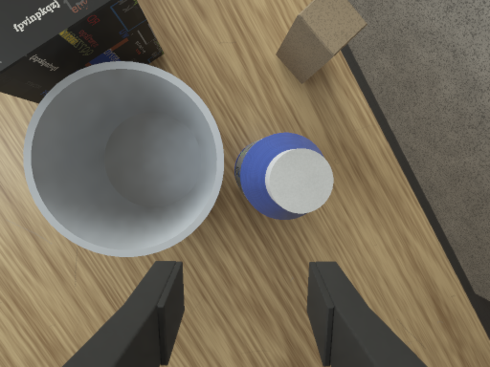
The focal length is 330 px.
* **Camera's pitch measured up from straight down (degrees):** 7
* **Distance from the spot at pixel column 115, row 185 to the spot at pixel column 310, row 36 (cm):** 18
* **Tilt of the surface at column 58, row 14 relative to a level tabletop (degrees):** 0
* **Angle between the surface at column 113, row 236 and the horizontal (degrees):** 87
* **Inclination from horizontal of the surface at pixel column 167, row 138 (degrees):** 0
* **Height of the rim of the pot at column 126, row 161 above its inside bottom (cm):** 8
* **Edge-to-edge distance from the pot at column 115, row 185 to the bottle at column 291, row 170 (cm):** 1
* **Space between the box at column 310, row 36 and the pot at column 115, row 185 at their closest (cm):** 7
